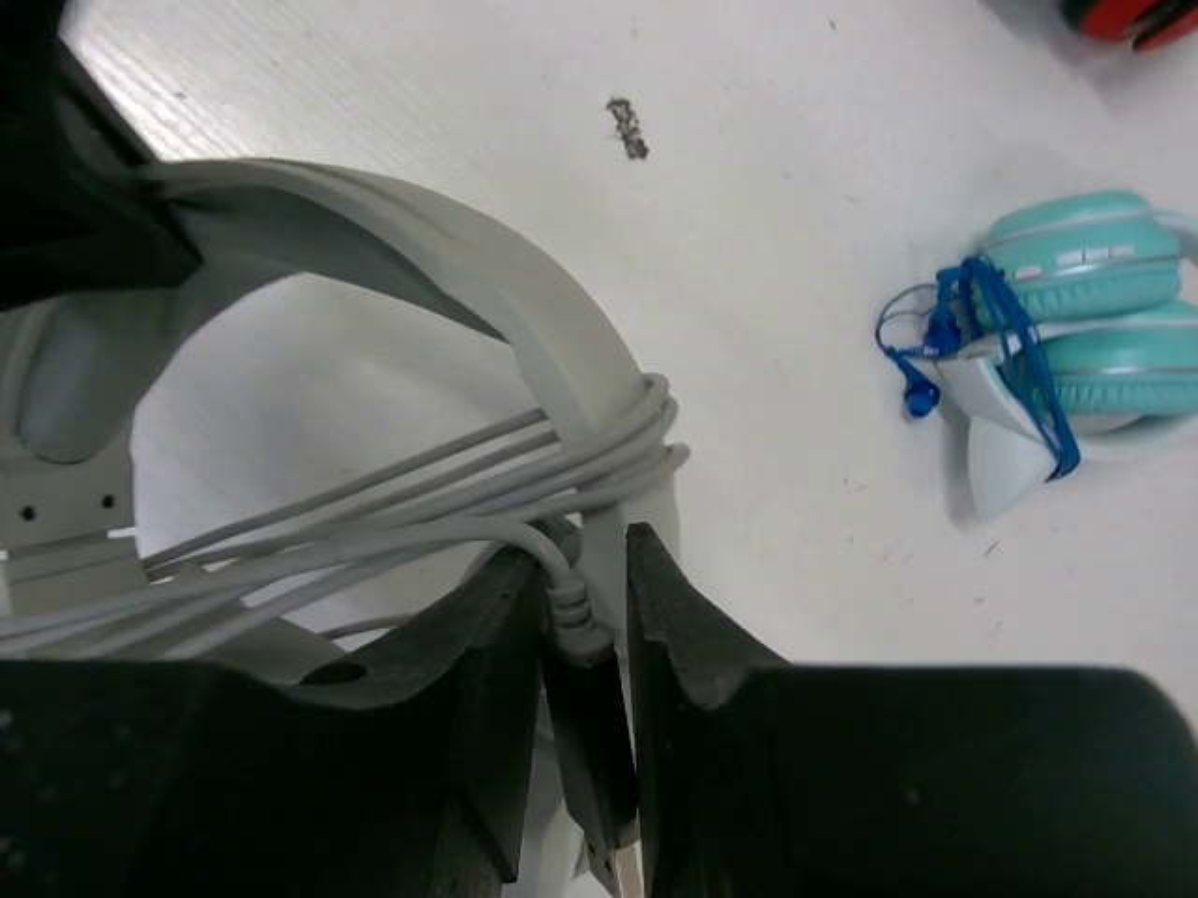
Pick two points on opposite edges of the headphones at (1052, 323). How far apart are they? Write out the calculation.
Actual size ≈ 12.3 cm
Opposite edges: (1010, 213), (1106, 459)
Size in pixels = √((1106 − 1010)² + (459 − 213)²) = 264 px
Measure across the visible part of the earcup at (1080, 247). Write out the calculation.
Actual size ≈ 5.3 cm
Opposite edges: (1072, 196), (1092, 316)
Size in pixels = √((1092 − 1072)² + (316 − 196)²) = 122 px
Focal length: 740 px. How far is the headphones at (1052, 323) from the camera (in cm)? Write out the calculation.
Distance from the camera = focal length × actual size ÷ size in pixels = 740 × 12.3 ÷ 264 = 34.5 cm
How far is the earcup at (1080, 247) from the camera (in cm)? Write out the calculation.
Distance from the camera = focal length × actual size ÷ size in pixels = 740 × 5.3 ÷ 122 = 32.1 cm
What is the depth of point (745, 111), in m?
0.341
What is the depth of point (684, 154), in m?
0.335
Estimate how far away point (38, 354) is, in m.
0.175
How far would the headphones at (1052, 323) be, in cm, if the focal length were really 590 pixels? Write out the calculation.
Distance from the camera = focal length × actual size ÷ size in pixels = 590 × 12.3 ÷ 264 = 27.5 cm
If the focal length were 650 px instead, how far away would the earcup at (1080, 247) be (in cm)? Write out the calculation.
Distance from the camera = focal length × actual size ÷ size in pixels = 650 × 5.3 ÷ 122 = 28.2 cm
